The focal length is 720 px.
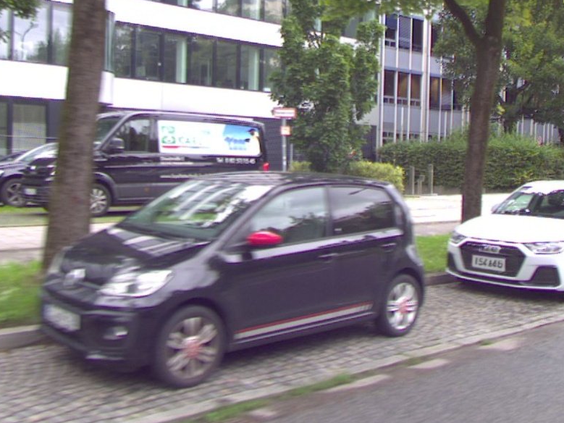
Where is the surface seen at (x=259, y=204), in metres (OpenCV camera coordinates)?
(-0.17, -0.06, 5.61)

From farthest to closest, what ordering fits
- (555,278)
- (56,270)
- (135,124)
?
(135,124), (555,278), (56,270)

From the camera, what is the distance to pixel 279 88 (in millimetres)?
28658

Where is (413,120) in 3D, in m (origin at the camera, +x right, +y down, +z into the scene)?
(7.61, -5.10, 41.94)

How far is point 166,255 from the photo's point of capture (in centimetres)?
510

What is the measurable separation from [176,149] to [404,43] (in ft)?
91.1

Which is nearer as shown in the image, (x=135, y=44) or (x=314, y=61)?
(x=314, y=61)

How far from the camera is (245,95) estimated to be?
33.3 metres

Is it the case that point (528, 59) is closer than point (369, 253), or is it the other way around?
point (369, 253)

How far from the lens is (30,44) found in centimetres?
2602

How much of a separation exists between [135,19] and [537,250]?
944 inches

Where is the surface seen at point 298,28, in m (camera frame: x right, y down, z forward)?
(0.63, -6.73, 27.14)

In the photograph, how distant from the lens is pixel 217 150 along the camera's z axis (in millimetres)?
16835

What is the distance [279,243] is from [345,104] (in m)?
21.3

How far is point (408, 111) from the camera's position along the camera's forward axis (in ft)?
137

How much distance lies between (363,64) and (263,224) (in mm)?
21656

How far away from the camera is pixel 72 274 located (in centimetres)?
538

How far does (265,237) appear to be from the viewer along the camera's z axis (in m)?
6.56

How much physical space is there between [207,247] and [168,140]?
1105 centimetres

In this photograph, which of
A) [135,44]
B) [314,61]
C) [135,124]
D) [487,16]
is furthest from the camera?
[135,44]

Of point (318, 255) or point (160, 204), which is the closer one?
point (318, 255)

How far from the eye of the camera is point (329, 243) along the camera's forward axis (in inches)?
239

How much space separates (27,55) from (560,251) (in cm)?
2617
